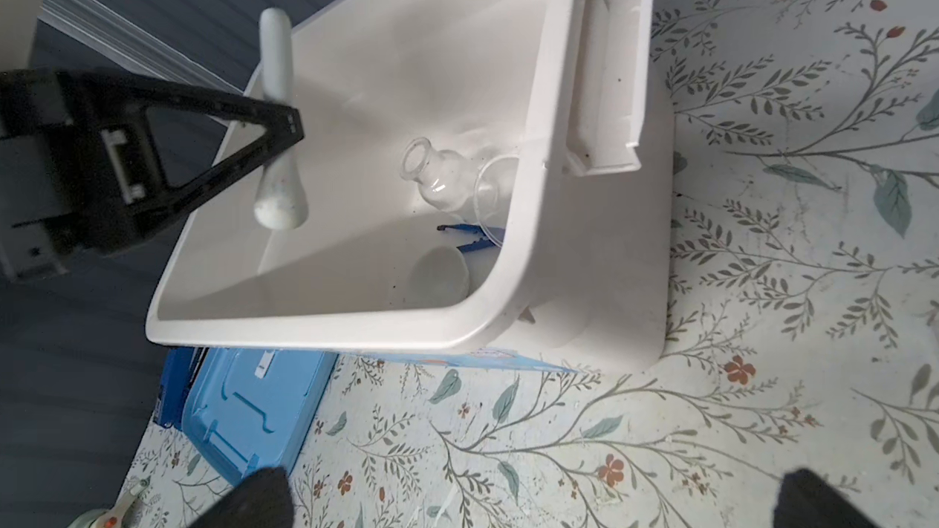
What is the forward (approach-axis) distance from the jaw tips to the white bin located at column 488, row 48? Roughly 0.304 m ahead of the tips.
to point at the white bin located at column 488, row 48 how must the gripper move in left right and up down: 0.028 m left and 0.025 m up in the gripper frame.
